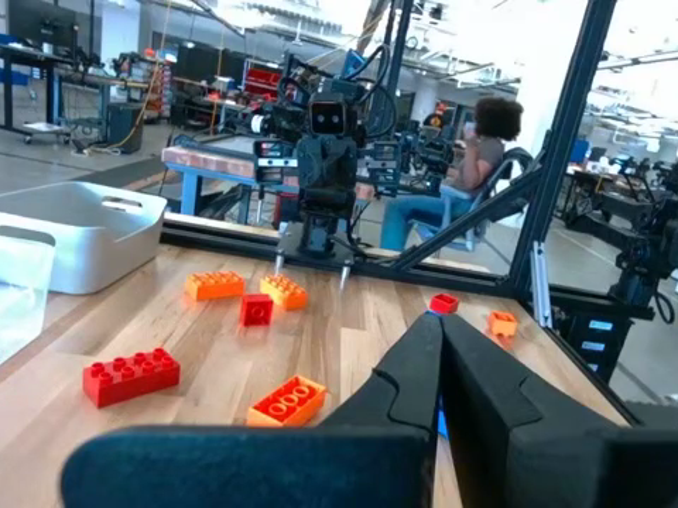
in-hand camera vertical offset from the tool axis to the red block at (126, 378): Down 16.1cm.
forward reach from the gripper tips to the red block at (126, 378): 21.3cm.
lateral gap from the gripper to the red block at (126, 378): Left 23.5cm.
